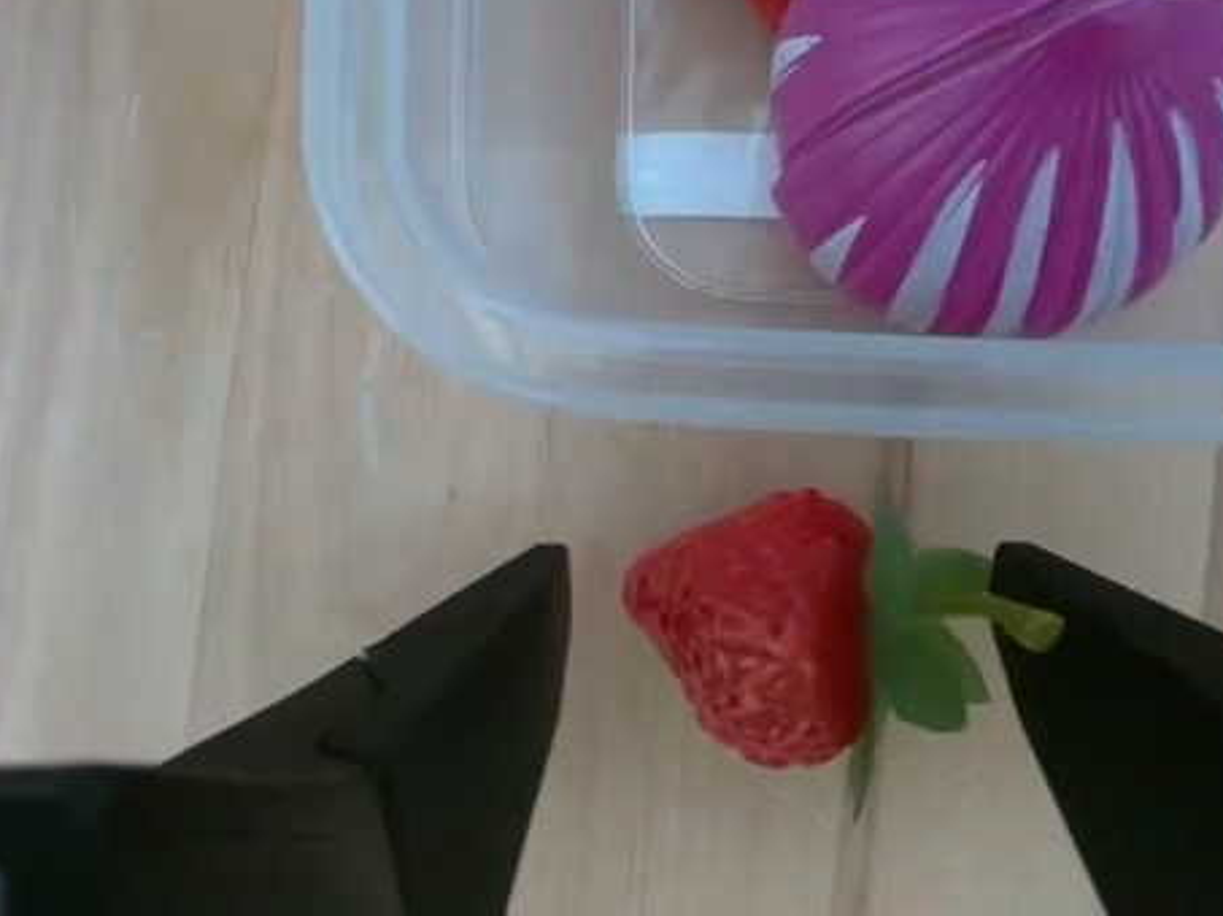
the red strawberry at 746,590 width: 2.4 cm
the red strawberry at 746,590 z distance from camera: 9.8 cm
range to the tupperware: 12.7 cm
